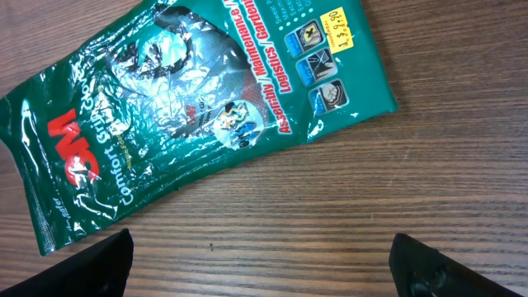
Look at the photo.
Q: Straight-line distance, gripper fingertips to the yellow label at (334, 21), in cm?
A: Roughly 11.6 centimeters
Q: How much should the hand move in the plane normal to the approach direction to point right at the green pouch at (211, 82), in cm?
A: Left by 3.1 centimeters, up by 3.9 centimeters
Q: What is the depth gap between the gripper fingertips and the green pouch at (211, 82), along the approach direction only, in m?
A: Roughly 0.095 meters
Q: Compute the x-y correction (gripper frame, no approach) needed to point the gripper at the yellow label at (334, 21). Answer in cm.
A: Right by 3.8 centimeters, up by 7.4 centimeters
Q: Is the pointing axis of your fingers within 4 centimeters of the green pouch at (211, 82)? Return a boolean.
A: False
